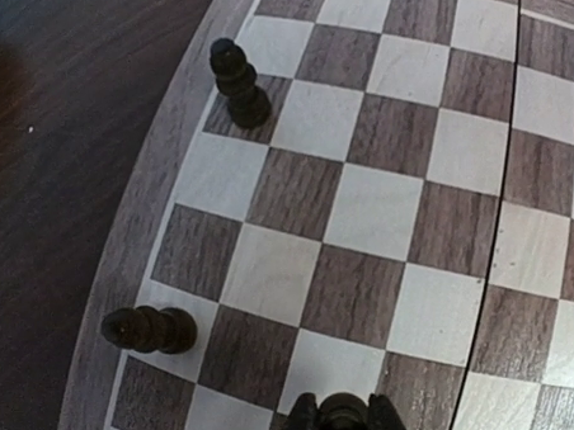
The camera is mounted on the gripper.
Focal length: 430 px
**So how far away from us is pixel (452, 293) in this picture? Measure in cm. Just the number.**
13.4

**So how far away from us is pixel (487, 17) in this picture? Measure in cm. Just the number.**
15.9

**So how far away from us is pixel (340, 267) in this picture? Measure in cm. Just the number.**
14.4

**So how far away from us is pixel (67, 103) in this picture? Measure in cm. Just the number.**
22.0

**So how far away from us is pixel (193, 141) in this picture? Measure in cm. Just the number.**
16.8

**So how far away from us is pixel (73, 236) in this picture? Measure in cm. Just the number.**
19.6

